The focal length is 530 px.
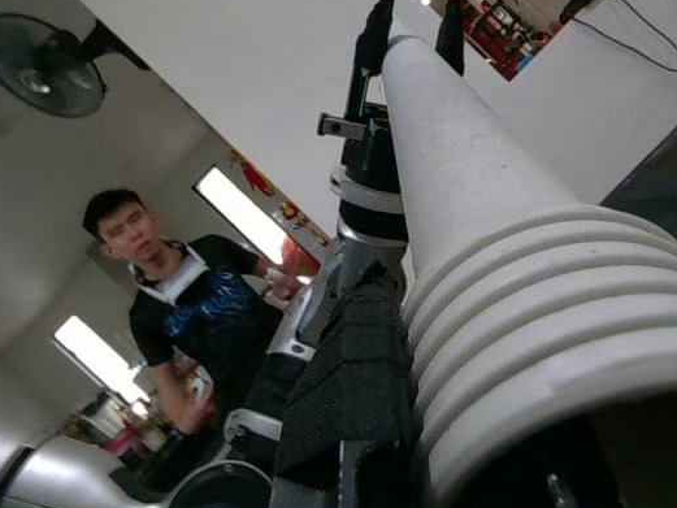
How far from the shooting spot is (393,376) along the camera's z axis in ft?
0.241

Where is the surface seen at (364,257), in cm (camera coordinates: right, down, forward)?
(1.7, 0.3, 36.9)

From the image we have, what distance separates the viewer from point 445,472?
2.72 inches

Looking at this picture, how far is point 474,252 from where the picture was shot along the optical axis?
0.256 ft

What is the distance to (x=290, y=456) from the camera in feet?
0.237

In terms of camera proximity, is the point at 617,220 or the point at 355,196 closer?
the point at 617,220

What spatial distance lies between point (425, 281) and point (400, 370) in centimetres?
1.5

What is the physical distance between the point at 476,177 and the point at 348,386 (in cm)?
6.4

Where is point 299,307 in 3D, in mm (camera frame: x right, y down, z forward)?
(-33, 44, 432)

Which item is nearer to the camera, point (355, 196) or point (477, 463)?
point (477, 463)

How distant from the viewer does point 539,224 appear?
3.02 inches

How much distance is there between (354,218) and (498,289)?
0.927 ft

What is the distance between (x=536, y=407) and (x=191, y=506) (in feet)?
1.011

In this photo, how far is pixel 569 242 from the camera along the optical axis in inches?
2.99

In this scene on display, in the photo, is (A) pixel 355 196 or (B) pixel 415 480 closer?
(B) pixel 415 480

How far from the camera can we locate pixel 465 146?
135 mm

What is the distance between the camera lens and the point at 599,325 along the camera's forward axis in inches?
2.78

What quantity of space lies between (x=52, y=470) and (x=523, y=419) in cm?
35.8

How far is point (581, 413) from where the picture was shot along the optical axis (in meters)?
0.070

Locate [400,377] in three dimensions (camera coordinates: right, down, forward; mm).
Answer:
(9, 17, 74)
